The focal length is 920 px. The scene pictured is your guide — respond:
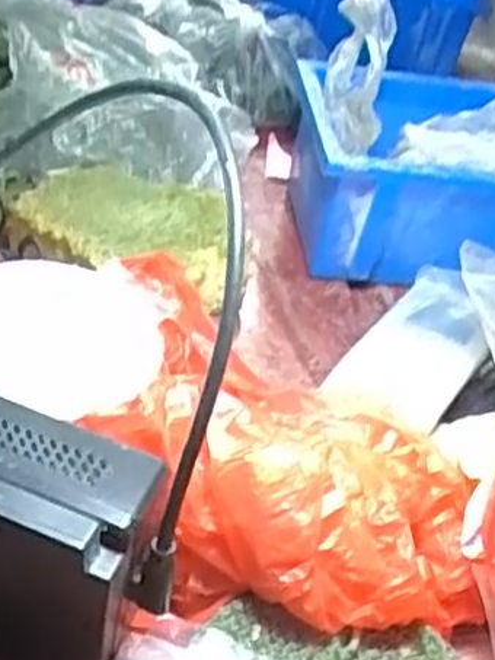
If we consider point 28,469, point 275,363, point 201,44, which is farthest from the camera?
point 201,44

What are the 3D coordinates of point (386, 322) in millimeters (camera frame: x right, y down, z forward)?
(70, -3, 476)

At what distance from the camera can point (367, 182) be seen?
1.640ft

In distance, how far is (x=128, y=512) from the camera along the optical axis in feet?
0.920

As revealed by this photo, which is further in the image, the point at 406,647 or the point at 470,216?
the point at 470,216

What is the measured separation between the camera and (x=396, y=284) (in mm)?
541

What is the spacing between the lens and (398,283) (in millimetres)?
541

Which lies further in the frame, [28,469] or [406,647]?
[406,647]

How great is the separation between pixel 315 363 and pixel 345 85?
182mm

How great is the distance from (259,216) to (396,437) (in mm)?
249

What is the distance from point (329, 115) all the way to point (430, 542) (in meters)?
0.267

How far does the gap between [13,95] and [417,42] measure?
0.359 metres

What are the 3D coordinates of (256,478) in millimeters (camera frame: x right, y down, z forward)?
(3, 51, 313)

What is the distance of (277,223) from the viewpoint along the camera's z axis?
23.03 inches

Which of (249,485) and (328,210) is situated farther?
(328,210)

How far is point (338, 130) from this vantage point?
525 millimetres

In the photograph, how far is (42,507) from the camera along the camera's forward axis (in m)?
0.277

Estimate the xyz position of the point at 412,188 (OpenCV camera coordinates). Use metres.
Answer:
(0.086, -0.073, 0.499)

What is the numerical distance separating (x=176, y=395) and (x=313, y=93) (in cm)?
28.1

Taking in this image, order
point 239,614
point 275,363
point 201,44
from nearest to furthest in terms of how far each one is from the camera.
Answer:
1. point 239,614
2. point 275,363
3. point 201,44

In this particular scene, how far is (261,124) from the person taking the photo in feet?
2.159

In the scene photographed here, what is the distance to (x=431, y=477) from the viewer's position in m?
0.357

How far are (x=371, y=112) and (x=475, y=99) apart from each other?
3.13 inches
